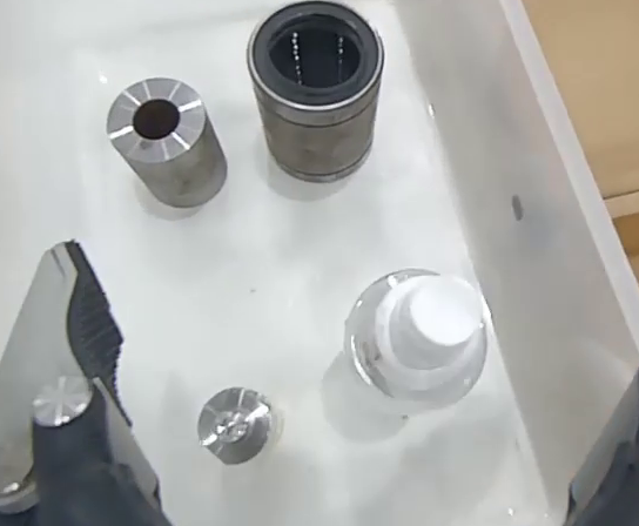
<question>what depth is the spot at pixel [571, 296] at</question>
<answer>The spot at pixel [571, 296] lies at roughly 18.3 cm from the camera.</answer>
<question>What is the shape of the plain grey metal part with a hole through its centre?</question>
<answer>A hollow cylinder.</answer>
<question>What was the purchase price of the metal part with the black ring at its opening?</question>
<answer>The photo cannot show its price.</answer>
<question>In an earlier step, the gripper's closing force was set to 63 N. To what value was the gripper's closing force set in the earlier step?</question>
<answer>The gripper's closing force was set to 63 N.</answer>
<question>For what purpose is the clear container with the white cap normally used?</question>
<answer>It is normally used for holding and dispensing a liquid.</answer>
